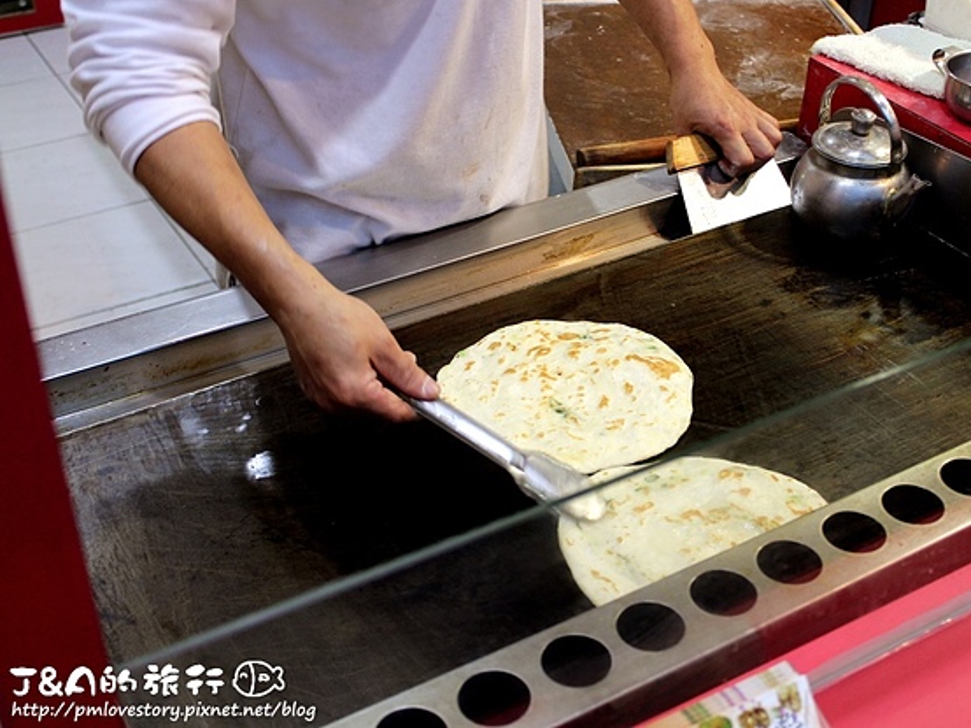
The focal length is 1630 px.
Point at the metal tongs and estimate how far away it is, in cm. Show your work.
Position in the image: (517, 462)
Edges: (402, 395), (603, 513)
Size in the image = sqrt((603 - 402)^2 + (513 - 395)^2) = 233 px
True size ≈ 17.6 cm
Depth = focal length * true size / size in the image = 1630 * 17.6 / 233 = 123.1 cm
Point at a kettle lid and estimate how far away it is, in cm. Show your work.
Position in the image: (856, 141)
Edges: (814, 134), (891, 146)
Size in the image = sqrt((891 - 814)^2 + (146 - 134)^2) = 78 px
True size ≈ 7.6 cm
Depth = focal length * true size / size in the image = 1630 * 7.6 / 78 = 158.8 cm
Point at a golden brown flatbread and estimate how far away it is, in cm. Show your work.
Position in the image: (673, 520)
Edges: (565, 555), (800, 481)
Size in the image = sqrt((800 - 565)^2 + (555 - 481)^2) = 246 px
True size ≈ 16.4 cm
Depth = focal length * true size / size in the image = 1630 * 16.4 / 246 = 108.7 cm
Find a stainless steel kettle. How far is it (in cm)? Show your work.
Position in the image: (854, 171)
Edges: (847, 239), (864, 79)
Size in the image = sqrt((864 - 847)^2 + (239 - 79)^2) = 161 px
True size ≈ 15.6 cm
Depth = focal length * true size / size in the image = 1630 * 15.6 / 161 = 157.9 cm
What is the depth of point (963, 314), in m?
1.541
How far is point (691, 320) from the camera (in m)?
1.531
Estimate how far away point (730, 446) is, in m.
1.055
